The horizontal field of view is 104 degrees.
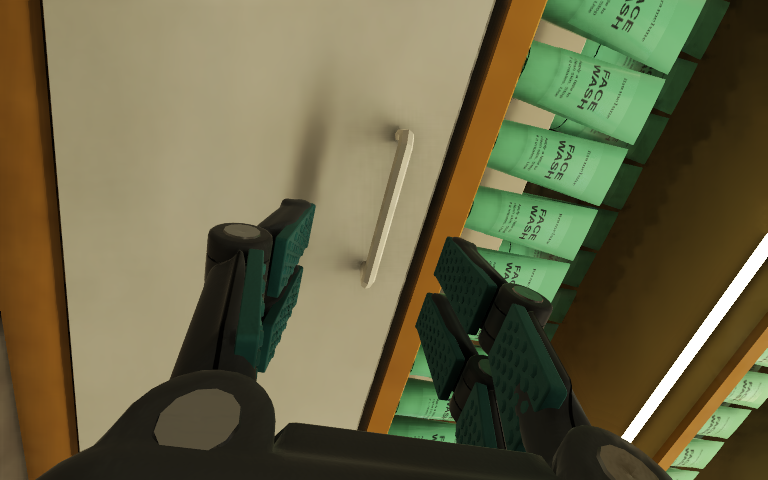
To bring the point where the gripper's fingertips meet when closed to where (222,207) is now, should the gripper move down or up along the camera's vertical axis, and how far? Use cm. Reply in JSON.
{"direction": "up", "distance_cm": 4.5}

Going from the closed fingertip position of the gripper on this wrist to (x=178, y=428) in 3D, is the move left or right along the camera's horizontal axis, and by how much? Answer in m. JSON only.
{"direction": "left", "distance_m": 0.016}

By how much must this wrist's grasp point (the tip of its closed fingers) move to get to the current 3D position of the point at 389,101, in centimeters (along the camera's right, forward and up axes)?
(1.0, 9.1, 11.9)

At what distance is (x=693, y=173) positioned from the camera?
1.444ft

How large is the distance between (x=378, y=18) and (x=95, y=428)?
452mm

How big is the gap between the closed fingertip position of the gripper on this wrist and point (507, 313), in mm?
56

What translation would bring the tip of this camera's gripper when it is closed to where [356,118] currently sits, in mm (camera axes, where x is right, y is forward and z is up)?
(-14, 94, 108)

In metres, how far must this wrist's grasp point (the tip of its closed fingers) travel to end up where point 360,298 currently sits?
0.15

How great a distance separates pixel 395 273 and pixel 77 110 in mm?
257

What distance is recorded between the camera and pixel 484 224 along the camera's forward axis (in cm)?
30.9

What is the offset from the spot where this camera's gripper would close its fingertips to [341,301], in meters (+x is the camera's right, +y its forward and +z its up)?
(-0.032, 0.145, -0.036)

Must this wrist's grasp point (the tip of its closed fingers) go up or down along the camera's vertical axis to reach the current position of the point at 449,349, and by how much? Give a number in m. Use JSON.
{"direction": "down", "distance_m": 0.021}

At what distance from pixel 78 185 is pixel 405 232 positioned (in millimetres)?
248

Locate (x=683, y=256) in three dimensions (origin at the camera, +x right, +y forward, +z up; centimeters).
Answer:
(42.3, 42.9, -2.3)

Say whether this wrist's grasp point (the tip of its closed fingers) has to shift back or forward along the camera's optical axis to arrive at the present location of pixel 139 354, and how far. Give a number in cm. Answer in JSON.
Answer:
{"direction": "forward", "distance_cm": 15.0}

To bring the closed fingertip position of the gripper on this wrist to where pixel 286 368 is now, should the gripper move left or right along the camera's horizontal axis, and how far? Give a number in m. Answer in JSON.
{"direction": "left", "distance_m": 0.089}

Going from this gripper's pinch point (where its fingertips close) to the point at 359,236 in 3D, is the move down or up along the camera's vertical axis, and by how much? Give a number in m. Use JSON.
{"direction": "up", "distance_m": 0.022}

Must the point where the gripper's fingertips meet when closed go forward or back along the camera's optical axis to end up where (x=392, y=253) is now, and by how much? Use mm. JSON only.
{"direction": "forward", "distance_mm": 132}

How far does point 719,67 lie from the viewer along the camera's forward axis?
438 millimetres

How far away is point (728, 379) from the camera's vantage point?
35.6 cm
